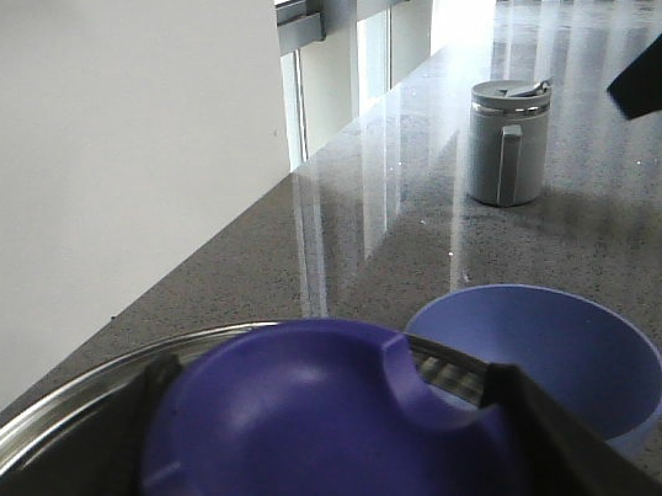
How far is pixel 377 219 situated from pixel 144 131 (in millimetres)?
268

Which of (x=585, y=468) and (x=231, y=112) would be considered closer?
(x=585, y=468)

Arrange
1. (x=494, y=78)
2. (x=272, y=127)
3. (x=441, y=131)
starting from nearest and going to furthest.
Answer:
(x=272, y=127) → (x=441, y=131) → (x=494, y=78)

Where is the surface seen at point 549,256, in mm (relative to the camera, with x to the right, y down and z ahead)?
(210, 8, 583)

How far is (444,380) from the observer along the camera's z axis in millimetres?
213

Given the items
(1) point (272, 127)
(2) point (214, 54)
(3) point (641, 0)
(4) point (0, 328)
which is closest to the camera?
(4) point (0, 328)

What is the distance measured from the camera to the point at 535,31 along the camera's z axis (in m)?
1.609

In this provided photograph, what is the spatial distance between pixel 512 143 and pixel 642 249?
6.40 inches

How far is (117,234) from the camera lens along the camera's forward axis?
0.506 meters

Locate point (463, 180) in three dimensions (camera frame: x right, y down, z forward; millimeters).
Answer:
(165, -84, 751)

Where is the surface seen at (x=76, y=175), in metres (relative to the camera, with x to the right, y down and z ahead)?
(-0.188, -0.054, 0.453)

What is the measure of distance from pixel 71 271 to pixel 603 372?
1.244ft

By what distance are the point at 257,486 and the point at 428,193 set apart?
657 millimetres

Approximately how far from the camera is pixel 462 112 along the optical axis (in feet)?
3.278

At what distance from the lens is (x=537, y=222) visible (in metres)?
0.644

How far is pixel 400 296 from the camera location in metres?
0.536

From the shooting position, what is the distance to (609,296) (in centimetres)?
51.8

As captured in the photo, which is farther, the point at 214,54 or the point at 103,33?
the point at 214,54

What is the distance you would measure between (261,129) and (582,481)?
2.188ft

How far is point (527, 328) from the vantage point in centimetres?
42.8

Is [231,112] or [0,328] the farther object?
[231,112]

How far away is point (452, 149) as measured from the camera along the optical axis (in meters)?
0.847

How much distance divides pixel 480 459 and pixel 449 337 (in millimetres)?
345
